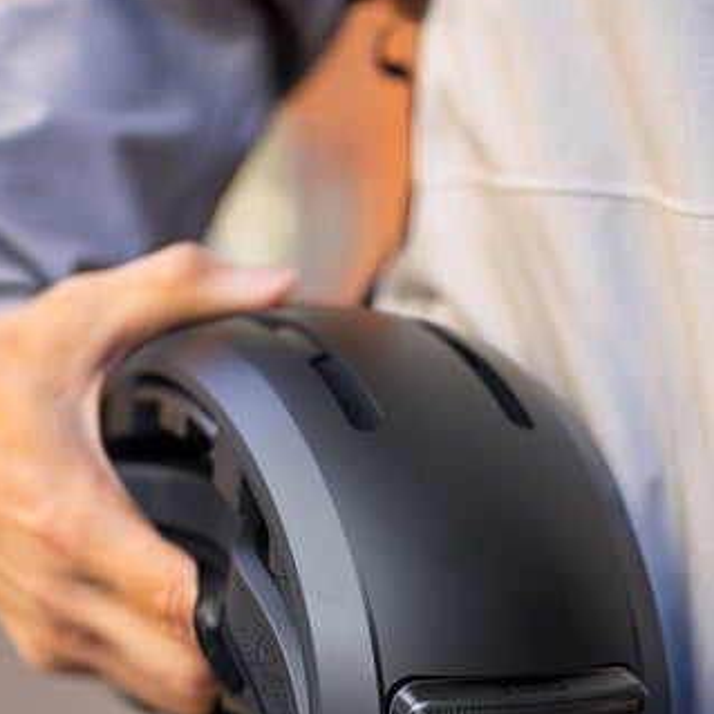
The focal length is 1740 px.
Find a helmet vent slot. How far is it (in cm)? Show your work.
Pixel: (486, 377)
Opposite edges: (428, 321), (533, 428)
Size in the image = √((533 − 428)² + (428 − 321)²) = 150 px
Real size ≈ 5.3 cm
Distance from the camera = focal length × real size ÷ size in the image = 1740 × 5.3 ÷ 150 = 61.5 cm
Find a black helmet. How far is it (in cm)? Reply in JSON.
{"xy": [406, 609], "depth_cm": 54.6}
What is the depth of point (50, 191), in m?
0.768
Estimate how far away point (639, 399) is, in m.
0.615
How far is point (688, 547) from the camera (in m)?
0.604
